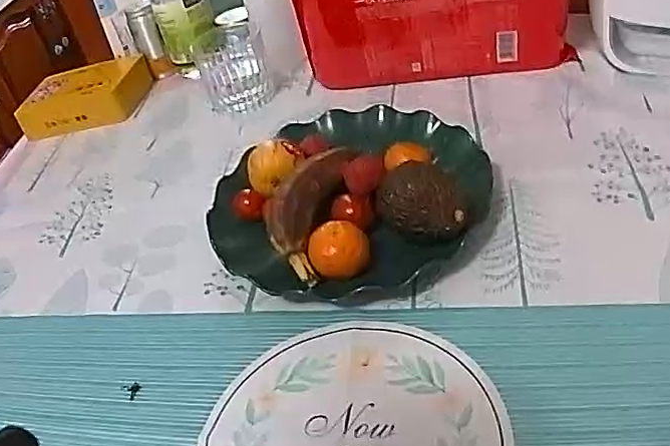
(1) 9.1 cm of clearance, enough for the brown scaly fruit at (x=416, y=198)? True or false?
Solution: True.
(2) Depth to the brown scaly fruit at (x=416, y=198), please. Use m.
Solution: About 0.437 m.
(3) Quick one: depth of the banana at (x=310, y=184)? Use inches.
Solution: About 18.8 in.
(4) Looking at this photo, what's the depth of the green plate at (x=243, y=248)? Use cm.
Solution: About 49.2 cm.
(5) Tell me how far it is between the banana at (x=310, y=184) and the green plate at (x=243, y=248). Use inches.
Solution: About 3.0 in.
